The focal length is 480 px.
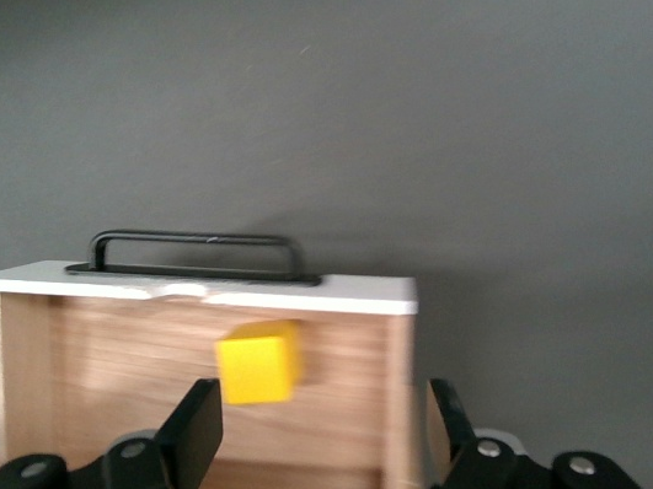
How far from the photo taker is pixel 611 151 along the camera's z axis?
444mm

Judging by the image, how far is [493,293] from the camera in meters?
0.483

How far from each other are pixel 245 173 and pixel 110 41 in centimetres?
19.3

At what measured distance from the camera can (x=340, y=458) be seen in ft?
1.315

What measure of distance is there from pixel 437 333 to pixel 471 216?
0.128m

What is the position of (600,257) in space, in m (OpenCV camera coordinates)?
(0.274, 0.013, 0.463)

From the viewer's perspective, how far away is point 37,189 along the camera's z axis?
52.9 centimetres

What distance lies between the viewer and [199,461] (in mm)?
139

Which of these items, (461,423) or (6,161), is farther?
(6,161)

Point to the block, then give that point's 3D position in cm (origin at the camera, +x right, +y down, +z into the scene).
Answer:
(258, 363), at (-4.6, 8.1, 32.7)

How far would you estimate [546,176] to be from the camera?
456mm

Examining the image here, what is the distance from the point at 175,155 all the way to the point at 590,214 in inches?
16.77

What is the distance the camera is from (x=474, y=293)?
48.6 centimetres

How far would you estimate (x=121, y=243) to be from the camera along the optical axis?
527 mm

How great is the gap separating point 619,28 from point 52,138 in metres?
0.579

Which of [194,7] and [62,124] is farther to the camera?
[62,124]

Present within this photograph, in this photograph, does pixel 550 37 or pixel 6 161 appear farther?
pixel 6 161

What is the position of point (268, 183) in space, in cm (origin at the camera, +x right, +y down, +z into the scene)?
(-5.9, -6.3, 49.5)
